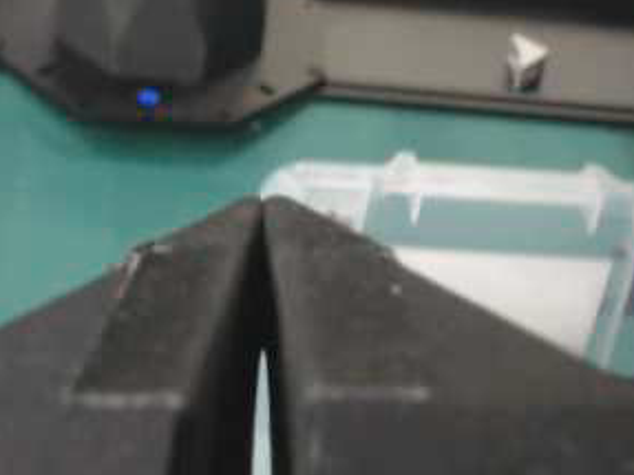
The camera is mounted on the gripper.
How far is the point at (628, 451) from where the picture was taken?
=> approximately 83 millimeters
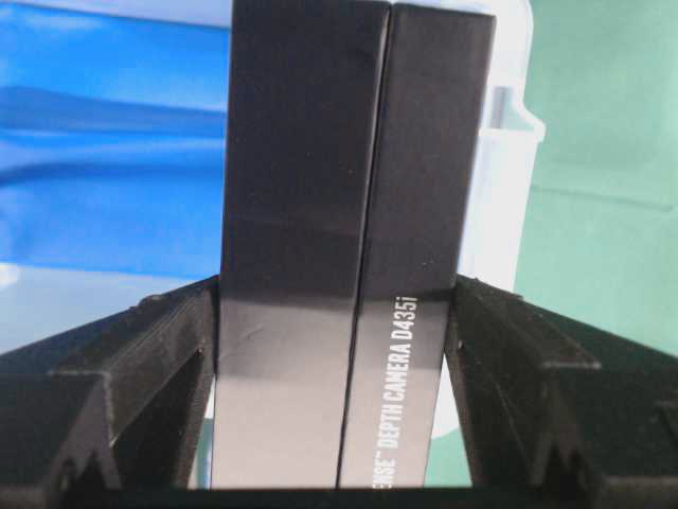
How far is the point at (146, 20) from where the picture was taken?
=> approximately 383 millimeters
